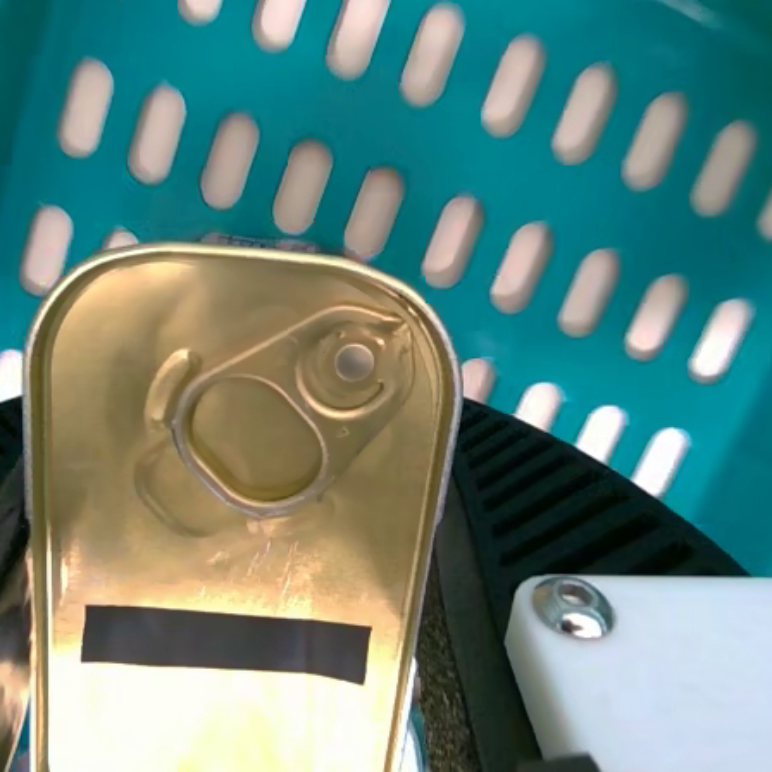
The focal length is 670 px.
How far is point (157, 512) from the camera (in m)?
0.09
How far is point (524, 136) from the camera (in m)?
0.16
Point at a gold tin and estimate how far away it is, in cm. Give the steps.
Location: (230, 557)
Edge pixels: (28, 507), (435, 507)
Span in pixels = 435 - 28 = 407 px
Real span ≈ 5.6 cm
Depth = focal length * real span / span in pixels = 670 * 5.6 / 407 = 9.2 cm
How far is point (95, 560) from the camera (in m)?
0.10
